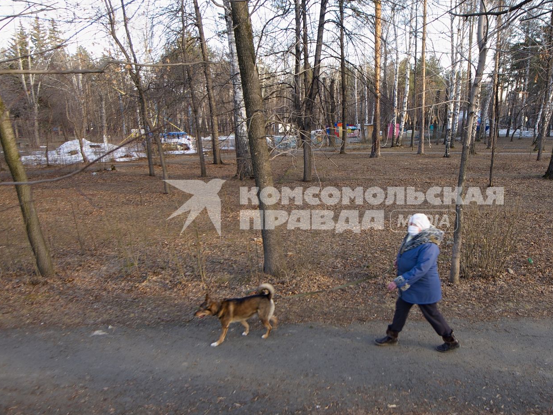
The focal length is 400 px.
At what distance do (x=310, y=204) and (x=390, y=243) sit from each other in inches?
204

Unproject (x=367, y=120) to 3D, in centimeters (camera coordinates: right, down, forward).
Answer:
(893, -845, 3812)

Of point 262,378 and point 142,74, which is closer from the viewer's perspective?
point 262,378

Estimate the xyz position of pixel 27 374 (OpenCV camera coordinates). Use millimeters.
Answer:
(-2695, 1833, 4849)

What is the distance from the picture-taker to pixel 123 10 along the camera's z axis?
6.36 m

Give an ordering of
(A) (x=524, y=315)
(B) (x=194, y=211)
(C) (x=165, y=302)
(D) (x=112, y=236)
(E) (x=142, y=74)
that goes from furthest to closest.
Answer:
(E) (x=142, y=74) → (B) (x=194, y=211) → (D) (x=112, y=236) → (C) (x=165, y=302) → (A) (x=524, y=315)

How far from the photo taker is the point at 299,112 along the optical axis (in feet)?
27.2

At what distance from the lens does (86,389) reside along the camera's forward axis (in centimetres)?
443

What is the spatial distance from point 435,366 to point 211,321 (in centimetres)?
307

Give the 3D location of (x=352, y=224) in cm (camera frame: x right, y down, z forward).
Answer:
(203, 44, 1036)

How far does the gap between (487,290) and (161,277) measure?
558 centimetres

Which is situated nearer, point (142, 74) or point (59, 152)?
point (142, 74)

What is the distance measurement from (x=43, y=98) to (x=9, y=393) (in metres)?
35.5

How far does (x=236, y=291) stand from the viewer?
6.73 metres

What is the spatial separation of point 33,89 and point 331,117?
3525 centimetres

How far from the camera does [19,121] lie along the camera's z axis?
3191cm

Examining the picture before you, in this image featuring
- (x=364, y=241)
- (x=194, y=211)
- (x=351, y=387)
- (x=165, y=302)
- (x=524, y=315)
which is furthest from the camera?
(x=194, y=211)

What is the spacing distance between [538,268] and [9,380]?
7.53 metres

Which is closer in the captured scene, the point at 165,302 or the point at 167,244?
the point at 165,302

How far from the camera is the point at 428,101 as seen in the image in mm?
8504

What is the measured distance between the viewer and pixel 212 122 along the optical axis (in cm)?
1827

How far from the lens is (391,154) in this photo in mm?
30754

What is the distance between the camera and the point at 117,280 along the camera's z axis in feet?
25.4
